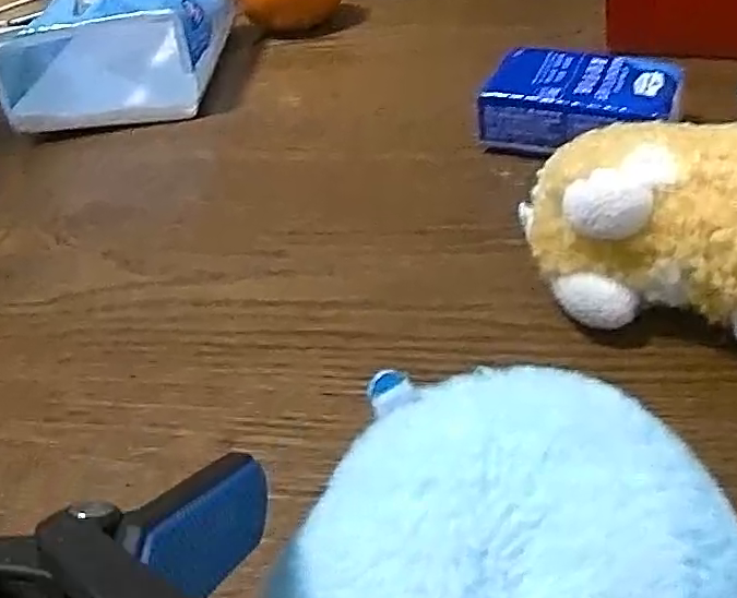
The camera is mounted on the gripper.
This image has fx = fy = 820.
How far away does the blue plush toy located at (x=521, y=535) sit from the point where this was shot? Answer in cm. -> 11.0 centimeters
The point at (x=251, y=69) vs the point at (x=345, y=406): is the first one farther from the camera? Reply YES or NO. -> YES
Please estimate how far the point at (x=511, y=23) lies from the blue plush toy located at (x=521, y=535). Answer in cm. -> 37.9 centimeters
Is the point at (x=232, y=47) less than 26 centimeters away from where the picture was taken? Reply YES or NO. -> NO
